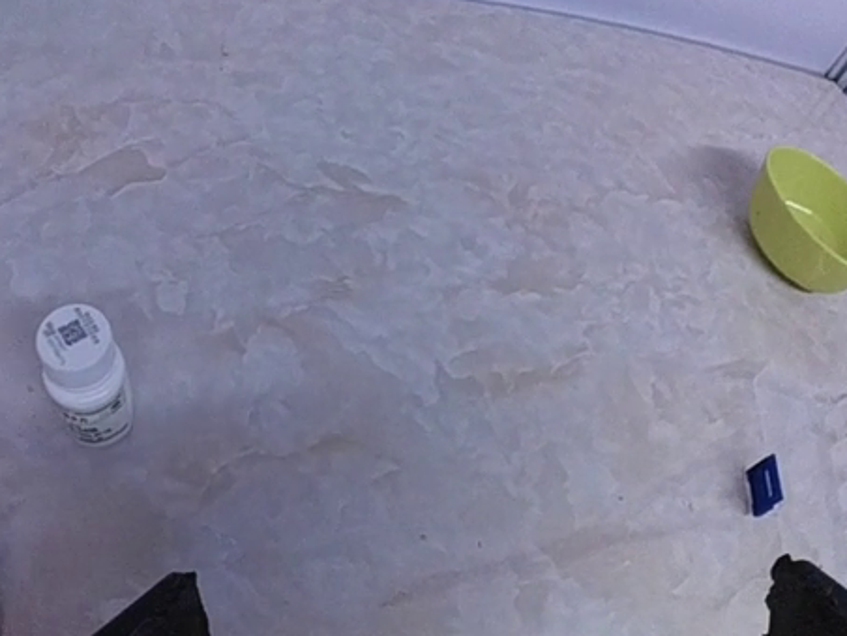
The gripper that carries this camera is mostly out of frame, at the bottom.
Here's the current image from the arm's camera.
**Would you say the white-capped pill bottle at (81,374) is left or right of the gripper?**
left

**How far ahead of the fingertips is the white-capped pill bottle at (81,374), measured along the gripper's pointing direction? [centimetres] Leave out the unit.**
8.4

